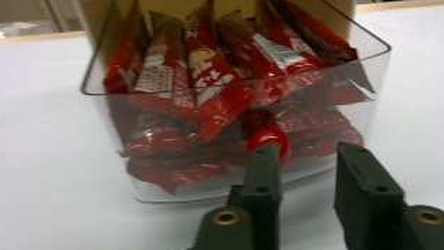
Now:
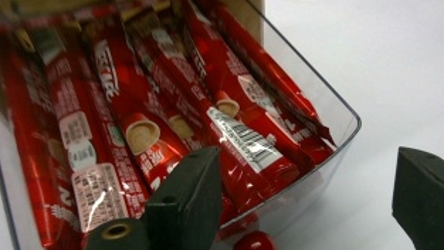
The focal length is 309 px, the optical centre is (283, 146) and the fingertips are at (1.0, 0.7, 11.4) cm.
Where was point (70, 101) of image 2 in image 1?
[160, 41]
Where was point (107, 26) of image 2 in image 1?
[202, 8]
